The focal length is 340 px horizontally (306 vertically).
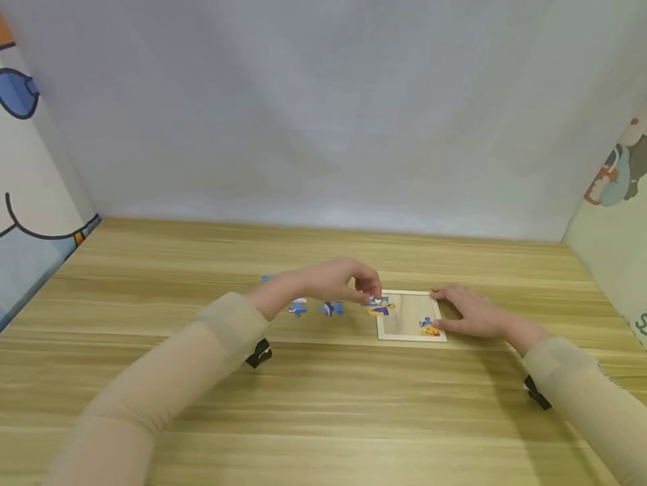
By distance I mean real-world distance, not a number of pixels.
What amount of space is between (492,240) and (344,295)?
0.441 m

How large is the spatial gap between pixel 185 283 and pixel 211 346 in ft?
1.014

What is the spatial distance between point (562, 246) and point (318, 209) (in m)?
0.536

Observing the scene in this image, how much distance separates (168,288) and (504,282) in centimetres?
62.5

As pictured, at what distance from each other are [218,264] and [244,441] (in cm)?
34.5

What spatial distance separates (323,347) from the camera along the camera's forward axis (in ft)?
1.705

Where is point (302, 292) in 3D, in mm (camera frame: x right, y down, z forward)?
(-25, 68, 421)

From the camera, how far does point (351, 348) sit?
520 mm

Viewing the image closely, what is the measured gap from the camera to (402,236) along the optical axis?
733 millimetres

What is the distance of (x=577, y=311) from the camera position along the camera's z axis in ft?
1.945

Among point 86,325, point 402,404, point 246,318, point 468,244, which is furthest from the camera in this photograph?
point 468,244

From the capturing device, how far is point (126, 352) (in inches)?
19.98

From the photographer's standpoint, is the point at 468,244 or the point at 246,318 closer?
the point at 246,318

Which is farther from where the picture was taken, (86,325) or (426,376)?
(86,325)

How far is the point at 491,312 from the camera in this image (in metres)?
0.486

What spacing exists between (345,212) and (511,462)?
20.38 inches

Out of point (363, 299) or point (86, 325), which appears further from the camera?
point (86, 325)

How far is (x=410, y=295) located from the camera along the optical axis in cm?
61.2

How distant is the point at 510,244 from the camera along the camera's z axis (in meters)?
0.725

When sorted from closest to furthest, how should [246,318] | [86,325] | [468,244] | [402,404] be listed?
[246,318], [402,404], [86,325], [468,244]

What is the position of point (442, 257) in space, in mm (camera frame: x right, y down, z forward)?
(246, 33, 698)

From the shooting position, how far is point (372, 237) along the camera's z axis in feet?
2.380

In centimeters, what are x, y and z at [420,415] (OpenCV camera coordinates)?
(12.7, 25.0, 44.3)
